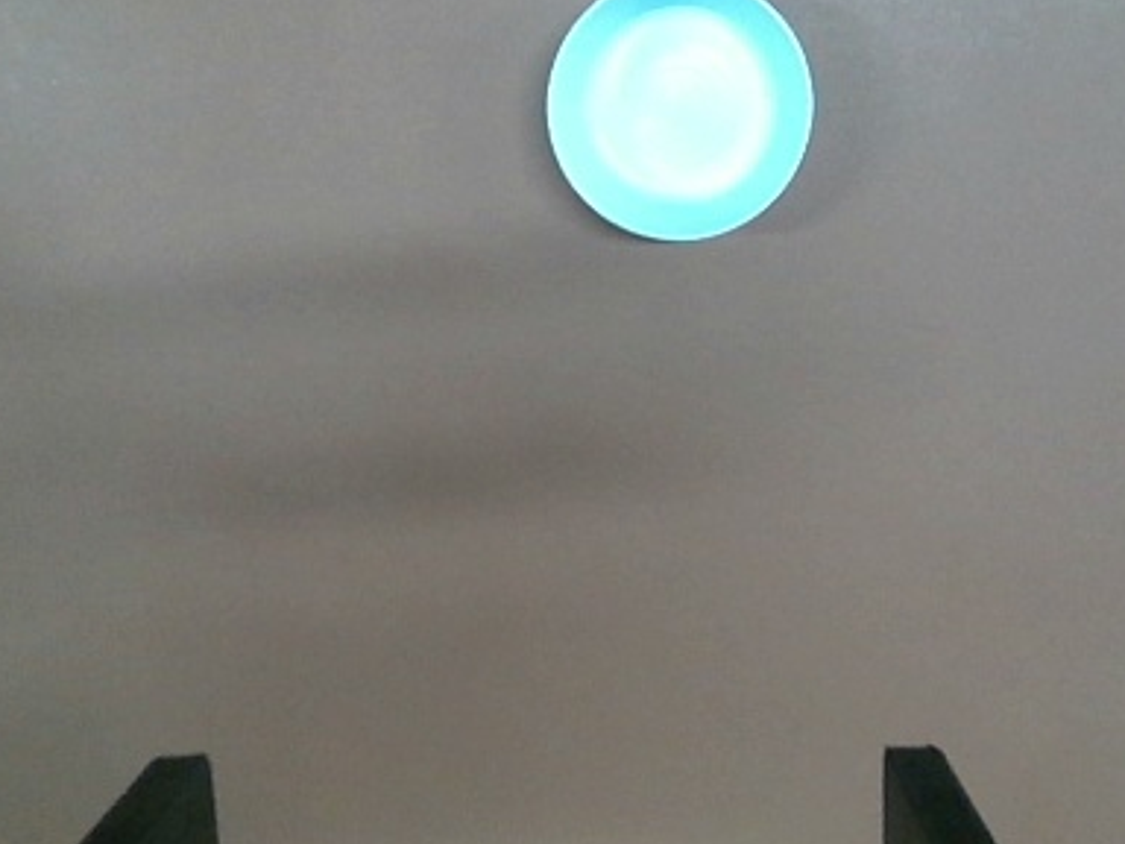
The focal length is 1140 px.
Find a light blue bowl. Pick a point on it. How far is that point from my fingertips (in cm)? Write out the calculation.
Where the fingertips would meet: at (550, 769), depth ~ 16.4 cm
Light blue bowl: at (681, 89), depth ~ 54.3 cm
Forward = object depth - fingertip depth = 54.3 - 16.4 = 37.9 cm
Right of the fingertips ~ 3.8 cm
Down from the fingertips ~ -18.8 cm
Distance = sqrt(forward**2 + right**2 + down**2) = sqrt(37.9**2 + 3.8**2 + (-18.8)**2) = 42.5 cm
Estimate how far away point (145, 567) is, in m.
0.625
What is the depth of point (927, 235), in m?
0.561
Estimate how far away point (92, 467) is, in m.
0.613
